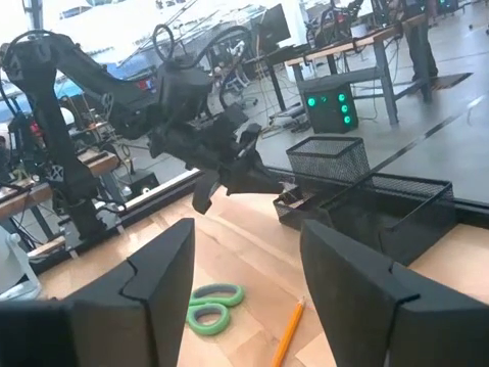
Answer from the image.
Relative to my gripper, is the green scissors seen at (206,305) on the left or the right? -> The green scissors seen at (206,305)? left.
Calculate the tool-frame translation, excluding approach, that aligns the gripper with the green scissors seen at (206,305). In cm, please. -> The gripper should go 2.7 centimetres left and 21.1 centimetres down.
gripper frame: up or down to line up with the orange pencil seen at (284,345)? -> To aim directly at the orange pencil seen at (284,345), the end effector must shift, in its own frame, down.
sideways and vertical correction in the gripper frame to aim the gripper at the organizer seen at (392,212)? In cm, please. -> In the gripper's frame, pointing the fingers straight at the organizer seen at (392,212) calls for a shift of 21.0 centimetres right and 13.1 centimetres down.
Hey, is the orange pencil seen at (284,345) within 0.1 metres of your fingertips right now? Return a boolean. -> False
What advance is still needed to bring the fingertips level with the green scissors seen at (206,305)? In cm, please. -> 21.2 centimetres.
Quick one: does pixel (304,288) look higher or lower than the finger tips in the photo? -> In the photo, pixel (304,288) appears lower than the finger tips.
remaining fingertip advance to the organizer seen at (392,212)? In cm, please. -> 29.0 centimetres from the fingertips.
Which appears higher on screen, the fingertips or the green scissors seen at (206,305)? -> In the image, the fingertips appear higher than the green scissors seen at (206,305).
